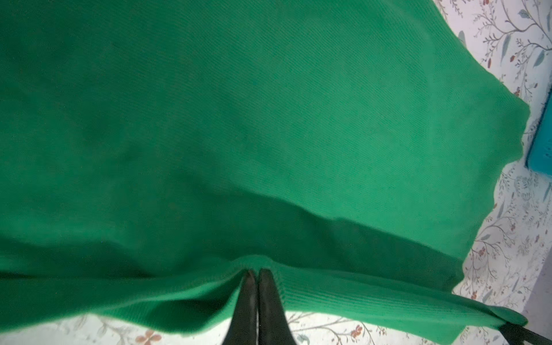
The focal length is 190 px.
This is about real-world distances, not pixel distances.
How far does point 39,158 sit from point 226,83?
0.102m

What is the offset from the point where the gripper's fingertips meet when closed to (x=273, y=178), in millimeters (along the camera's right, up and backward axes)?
(10, 46, -45)

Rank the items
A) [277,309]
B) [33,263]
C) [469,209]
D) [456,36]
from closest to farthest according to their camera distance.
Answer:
1. [277,309]
2. [33,263]
3. [456,36]
4. [469,209]

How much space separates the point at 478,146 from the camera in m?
0.222

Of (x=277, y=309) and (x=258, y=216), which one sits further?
(x=258, y=216)

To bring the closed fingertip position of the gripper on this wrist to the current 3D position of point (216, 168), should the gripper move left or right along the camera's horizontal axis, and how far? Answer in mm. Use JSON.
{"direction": "left", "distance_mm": 28}

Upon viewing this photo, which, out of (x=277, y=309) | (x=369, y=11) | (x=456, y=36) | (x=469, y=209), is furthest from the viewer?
(x=469, y=209)

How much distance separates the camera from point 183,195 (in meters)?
0.125

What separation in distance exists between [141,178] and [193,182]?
0.028 m

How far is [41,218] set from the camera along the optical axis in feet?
0.324

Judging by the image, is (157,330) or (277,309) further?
(157,330)

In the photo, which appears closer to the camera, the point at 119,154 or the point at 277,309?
the point at 277,309

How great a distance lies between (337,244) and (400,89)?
0.135m

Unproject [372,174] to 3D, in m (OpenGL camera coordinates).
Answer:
(0.099, -0.003, -0.169)

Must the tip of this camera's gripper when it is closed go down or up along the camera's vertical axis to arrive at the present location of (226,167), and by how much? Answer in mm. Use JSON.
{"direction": "up", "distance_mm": 53}

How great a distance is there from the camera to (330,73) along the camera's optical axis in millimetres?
141

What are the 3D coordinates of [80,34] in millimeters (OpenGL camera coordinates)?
(-88, 63, -95)

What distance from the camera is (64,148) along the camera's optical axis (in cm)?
9.9

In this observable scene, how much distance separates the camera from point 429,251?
22.7cm

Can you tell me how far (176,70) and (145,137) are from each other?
0.132 ft

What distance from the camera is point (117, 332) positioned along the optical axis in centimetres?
12.7

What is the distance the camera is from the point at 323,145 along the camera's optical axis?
147 mm

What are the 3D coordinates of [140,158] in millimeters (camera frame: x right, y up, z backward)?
(-69, 7, -112)

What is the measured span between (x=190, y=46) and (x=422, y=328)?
1.186 ft

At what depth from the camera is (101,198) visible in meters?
0.108

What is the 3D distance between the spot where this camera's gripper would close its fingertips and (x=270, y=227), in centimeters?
5.3

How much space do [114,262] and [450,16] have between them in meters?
0.336
